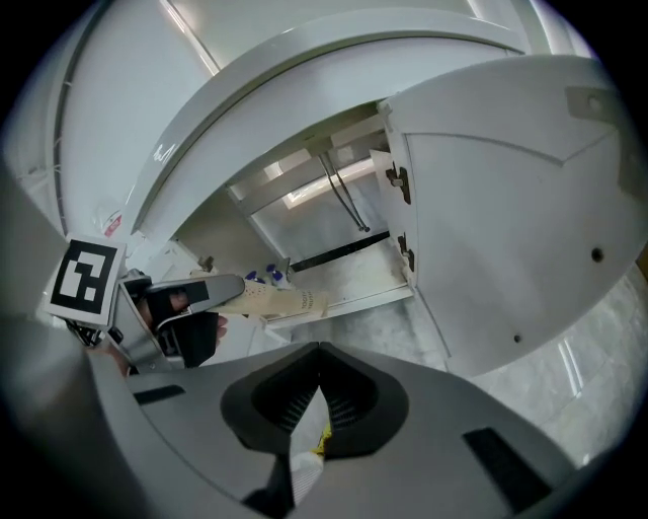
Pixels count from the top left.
Work out how far the spot at column 197, row 186 is from the spot at column 403, row 370. Report lengths in mm.
Answer:
377 mm
Give me the range from the camera to the spot at column 318, row 307. Report lengths in mm.
Answer:
238 mm
Estimate the real-world distance between the spot at column 340, row 265 and the spot at column 320, row 297. Report lengths in mm.
Answer:
392 mm
I'm wondering how far the spot at column 242, row 262 is from the spot at column 353, row 270. Report lengths in mm.
Answer:
441 mm
Of the spot at column 320, row 297 and the spot at column 353, row 270, which has the smaller depth?
Answer:
the spot at column 320, row 297
